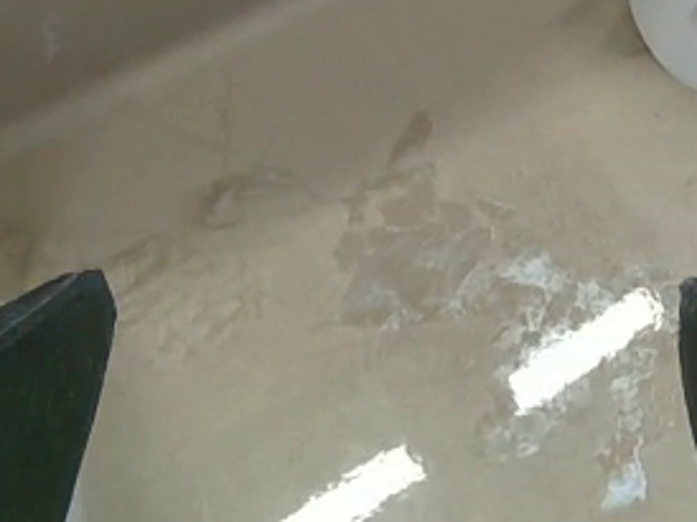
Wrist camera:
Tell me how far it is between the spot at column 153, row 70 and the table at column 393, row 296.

16.9 centimetres

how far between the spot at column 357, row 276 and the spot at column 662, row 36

19.9 centimetres

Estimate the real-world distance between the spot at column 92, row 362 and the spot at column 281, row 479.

28.5 centimetres

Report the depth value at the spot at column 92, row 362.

14.7 centimetres

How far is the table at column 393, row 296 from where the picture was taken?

45.4 centimetres

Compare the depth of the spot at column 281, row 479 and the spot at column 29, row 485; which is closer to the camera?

The spot at column 29, row 485

